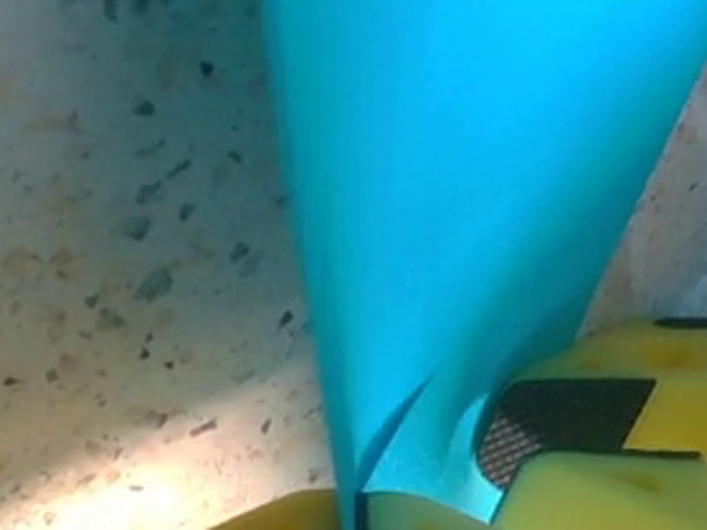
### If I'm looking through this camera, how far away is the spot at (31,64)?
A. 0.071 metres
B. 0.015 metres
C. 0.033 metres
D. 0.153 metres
A

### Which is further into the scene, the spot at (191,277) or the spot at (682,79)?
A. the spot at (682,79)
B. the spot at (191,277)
A

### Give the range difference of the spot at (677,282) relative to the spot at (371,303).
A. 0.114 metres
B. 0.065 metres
B

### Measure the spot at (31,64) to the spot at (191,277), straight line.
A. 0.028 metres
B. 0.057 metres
A

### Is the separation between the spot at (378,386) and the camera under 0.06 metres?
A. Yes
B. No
B

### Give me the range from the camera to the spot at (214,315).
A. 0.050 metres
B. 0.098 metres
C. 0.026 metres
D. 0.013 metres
B

